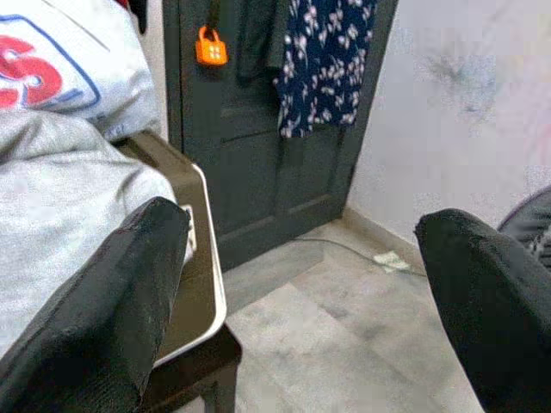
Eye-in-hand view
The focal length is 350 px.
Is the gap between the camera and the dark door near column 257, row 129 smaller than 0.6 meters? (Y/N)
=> N.
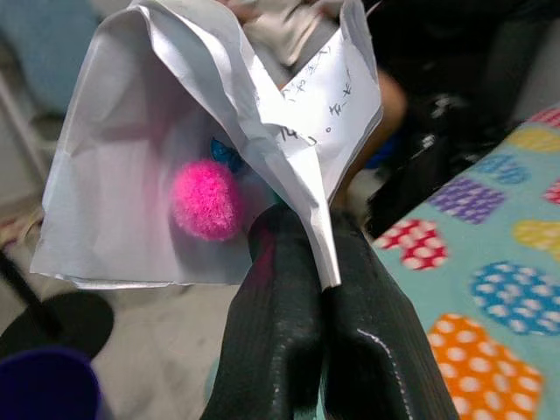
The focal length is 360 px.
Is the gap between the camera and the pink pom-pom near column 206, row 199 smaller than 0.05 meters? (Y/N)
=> N.
